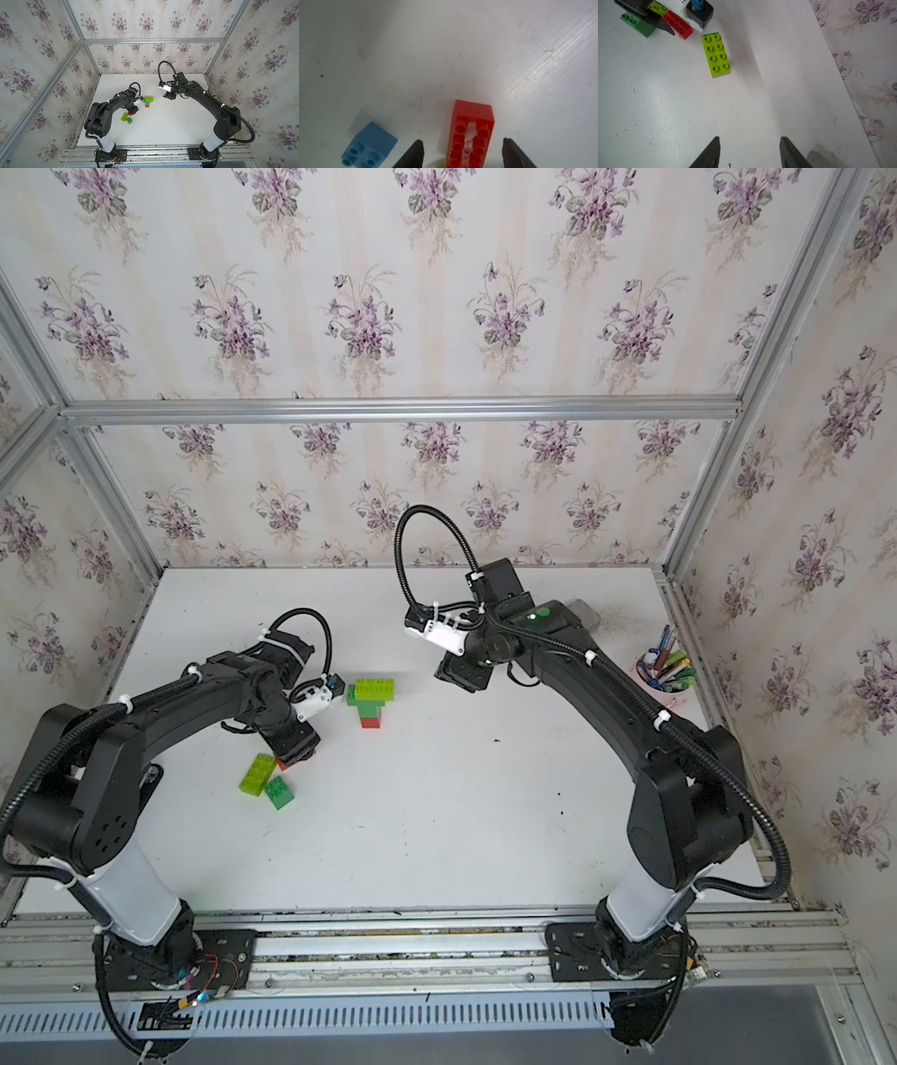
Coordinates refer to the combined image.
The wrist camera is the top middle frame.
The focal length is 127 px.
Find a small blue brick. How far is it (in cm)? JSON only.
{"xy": [369, 148], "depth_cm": 10.8}
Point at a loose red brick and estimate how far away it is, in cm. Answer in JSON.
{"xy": [471, 144], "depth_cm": 9.9}
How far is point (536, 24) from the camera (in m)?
0.088
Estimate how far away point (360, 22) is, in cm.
9.6
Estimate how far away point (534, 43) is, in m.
0.092
